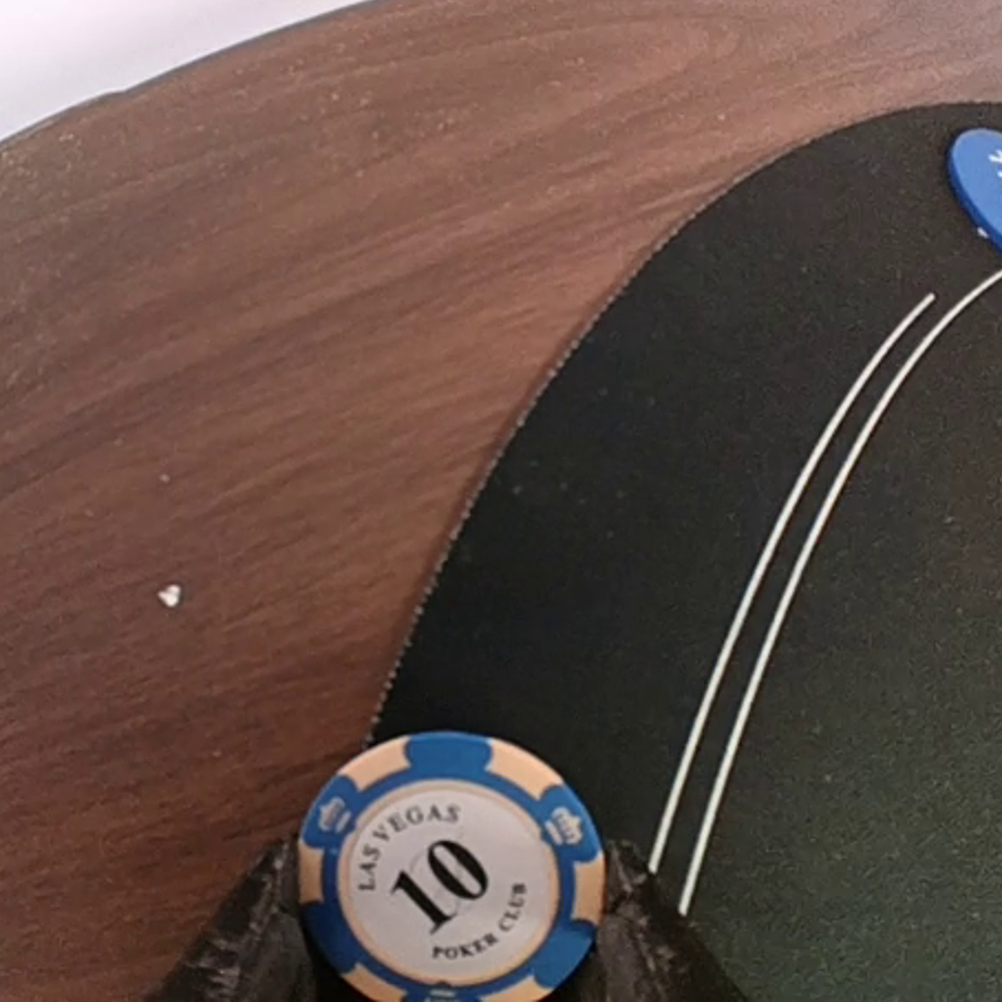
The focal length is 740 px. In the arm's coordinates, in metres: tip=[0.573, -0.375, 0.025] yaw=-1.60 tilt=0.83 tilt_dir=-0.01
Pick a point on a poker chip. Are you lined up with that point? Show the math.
Poker chip: pixel (449, 848)
Going straight down, the gripper lands at: (449, 879)
Gap right in the image ≈ 0.001 m
Gap up in the image ≈ 0.005 m
Image right, in the arm's axes = (cos(yaw), sin(yaw)) = (cos(-1.60), sin(-1.60)) = (-0.029, -1.000)
Image up, in the arm's axes = (-sin(yaw), cos(yaw)) = (1.000, -0.029)
Move = gap right × image right + gap up × image up = 0.001 × (-0.029, -1.000) + 0.005 × (1.000, -0.029) = (0.005, -0.001) m
Goal = tip + move = (0.573, -0.375) + (0.005, -0.001) = (0.578, -0.376) m
Distance to move = √(0.005² + (-0.001)²) = 0.005 m
Lined up (within 0.02 m)? 0.005 < 0.02, so yes
